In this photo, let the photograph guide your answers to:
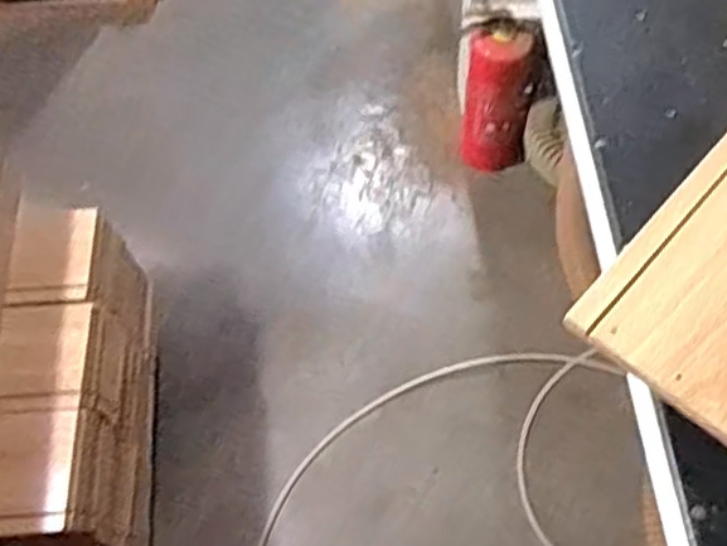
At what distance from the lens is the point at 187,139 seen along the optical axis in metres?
1.997

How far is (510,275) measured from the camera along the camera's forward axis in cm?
170.4

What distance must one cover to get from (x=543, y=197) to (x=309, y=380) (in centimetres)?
63.3

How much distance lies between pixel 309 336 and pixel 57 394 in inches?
24.57

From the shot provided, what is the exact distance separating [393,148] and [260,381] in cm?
62.5

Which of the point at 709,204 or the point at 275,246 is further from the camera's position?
the point at 275,246

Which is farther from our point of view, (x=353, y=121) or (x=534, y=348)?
(x=353, y=121)

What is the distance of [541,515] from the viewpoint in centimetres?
148.8

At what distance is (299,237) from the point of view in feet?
5.899

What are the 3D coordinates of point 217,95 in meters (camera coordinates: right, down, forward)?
(-0.355, -0.438, 2.037)

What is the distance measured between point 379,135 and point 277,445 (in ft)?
2.499

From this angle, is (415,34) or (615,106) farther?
(415,34)

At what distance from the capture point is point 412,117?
1.921 m

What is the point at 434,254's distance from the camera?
1768 millimetres

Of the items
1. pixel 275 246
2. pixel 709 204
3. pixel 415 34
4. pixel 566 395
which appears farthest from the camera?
pixel 415 34

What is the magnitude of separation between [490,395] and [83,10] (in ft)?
4.682

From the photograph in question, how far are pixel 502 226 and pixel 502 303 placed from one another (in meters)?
0.185

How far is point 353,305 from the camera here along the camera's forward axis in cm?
172.8

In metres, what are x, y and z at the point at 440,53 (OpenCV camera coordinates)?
(0.195, -0.542, 2.005)

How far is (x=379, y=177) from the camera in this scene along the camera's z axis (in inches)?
72.98

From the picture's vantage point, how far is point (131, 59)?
2.072m

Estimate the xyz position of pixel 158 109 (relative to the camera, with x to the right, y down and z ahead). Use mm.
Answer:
(-493, -397, 2012)

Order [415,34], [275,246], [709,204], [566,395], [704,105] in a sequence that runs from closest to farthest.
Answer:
1. [709,204]
2. [704,105]
3. [566,395]
4. [275,246]
5. [415,34]
